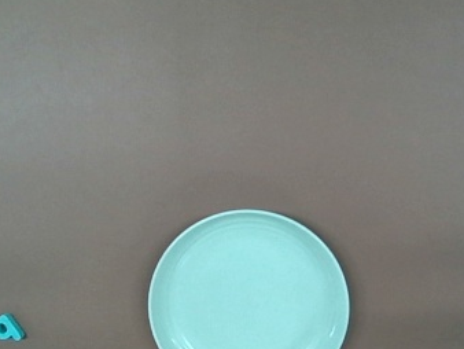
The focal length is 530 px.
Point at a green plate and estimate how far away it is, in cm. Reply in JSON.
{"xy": [247, 308], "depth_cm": 54.3}
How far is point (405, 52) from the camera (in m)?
0.490
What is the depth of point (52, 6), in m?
0.500
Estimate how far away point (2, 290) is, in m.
0.561
